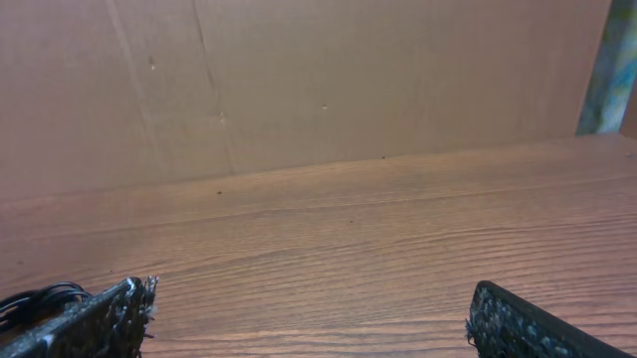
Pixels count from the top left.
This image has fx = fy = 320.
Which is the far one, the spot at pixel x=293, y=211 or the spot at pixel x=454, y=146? The spot at pixel x=454, y=146.
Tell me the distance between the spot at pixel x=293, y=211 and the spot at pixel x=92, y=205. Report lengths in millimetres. 407 mm.
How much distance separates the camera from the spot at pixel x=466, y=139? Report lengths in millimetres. 629 mm.
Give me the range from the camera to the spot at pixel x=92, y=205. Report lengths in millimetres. 609 mm.
